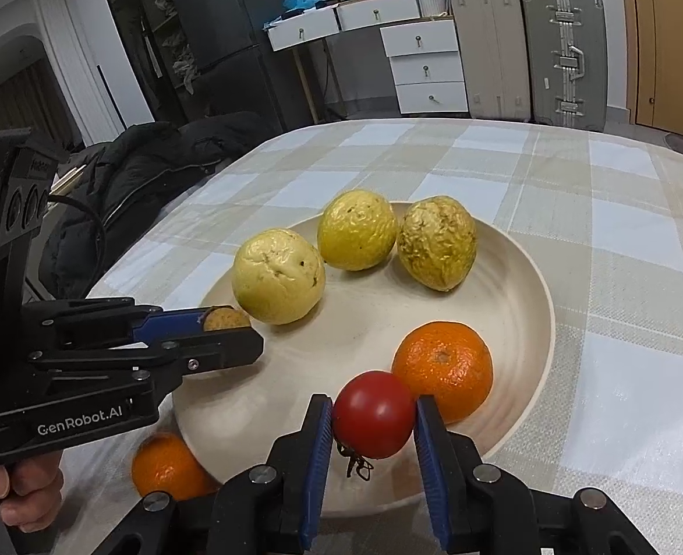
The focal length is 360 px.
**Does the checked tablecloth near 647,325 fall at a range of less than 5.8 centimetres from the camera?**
no

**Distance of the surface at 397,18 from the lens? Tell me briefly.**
Looks like 132.9 centimetres.

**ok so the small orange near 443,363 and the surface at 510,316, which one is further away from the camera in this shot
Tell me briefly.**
The surface at 510,316 is more distant.

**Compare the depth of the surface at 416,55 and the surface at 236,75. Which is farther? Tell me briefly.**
The surface at 236,75 lies farther out.

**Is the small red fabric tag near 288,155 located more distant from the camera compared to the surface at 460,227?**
I can't find the small red fabric tag in this picture.

